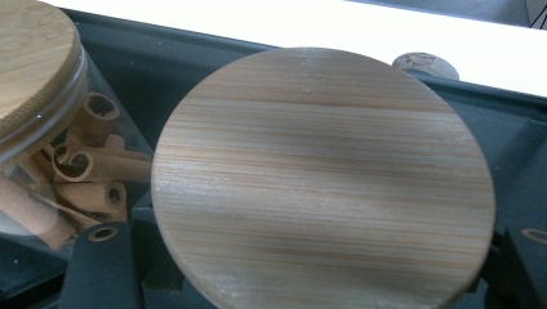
depth of the round wooden lid located at (323, 179)
Give it in millimeters. Number only.
51
Tell me the distance from the viewpoint to the spot at (81, 148). Give it in millimeters. Number only.
93
Of the spot at (147, 156) and the spot at (147, 76), which is a longer way from the camera?
spot at (147, 76)
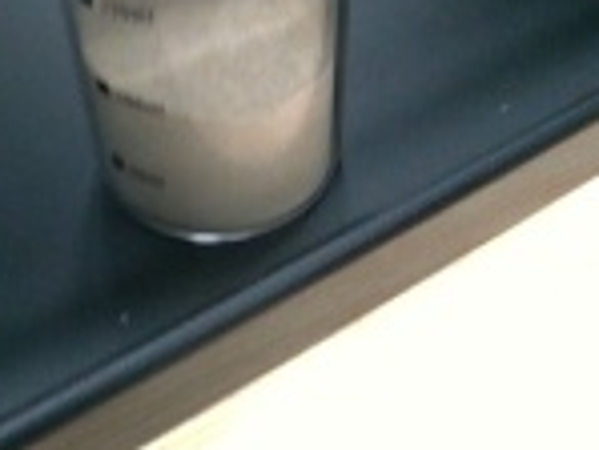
depth of the spot at (130, 247)
Give it in millimeters. Number only.
195
Tell me the distance from the viewpoint to the spot at (30, 10). Give it in millimeters. Number only.
253
Of the spot at (404, 154) and the spot at (412, 403), which is a longer way from the camera?
spot at (404, 154)
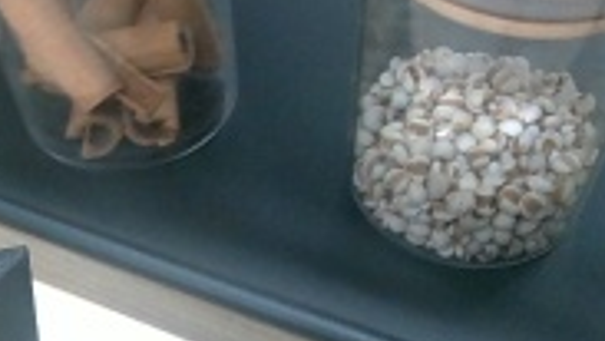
depth of the spot at (170, 51)
Give it in millimeters. Number only.
188
Tell me the distance from the viewpoint to the spot at (421, 326). Give it in millimeters. Number only.
168
Of the spot at (272, 107) and the spot at (580, 61), which is a longer way from the camera?
spot at (272, 107)
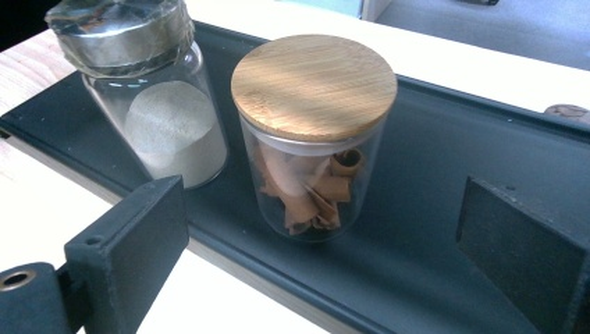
depth of the wooden lid located at (313, 132)
Give it in millimeters. Number only.
106
Tell me the distance from the viewpoint to the spot at (60, 57). Give it in millimeters. Number only.
325
Of the spot at (469, 112) and the spot at (515, 24), which is a longer way from the camera?
spot at (515, 24)
